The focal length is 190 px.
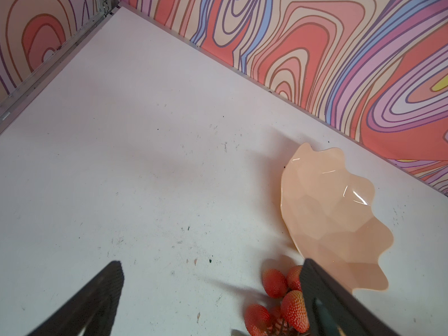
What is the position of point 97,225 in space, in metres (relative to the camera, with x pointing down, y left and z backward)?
(0.071, 0.171, -0.243)

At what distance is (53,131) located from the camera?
0.845 ft

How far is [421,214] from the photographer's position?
1.979ft

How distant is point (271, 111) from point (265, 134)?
0.074 m

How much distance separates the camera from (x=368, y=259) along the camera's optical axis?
377mm

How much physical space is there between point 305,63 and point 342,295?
514mm

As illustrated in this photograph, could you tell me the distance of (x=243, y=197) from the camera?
1.173ft

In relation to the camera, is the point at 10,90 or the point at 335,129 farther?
the point at 335,129

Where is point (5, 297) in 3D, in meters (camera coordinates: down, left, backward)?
(0.128, 0.233, -0.187)

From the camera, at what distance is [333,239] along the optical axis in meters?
0.403

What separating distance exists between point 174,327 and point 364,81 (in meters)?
0.610

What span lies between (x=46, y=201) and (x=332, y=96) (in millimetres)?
638

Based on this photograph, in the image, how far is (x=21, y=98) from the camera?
28.7 cm

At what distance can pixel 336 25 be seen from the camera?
16.01 inches

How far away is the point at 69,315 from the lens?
59mm

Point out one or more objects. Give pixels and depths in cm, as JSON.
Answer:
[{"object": "peach-pink fruit bowl", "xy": [330, 215], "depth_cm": 42.9}]

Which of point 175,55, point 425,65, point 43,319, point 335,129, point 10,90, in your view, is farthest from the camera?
point 335,129
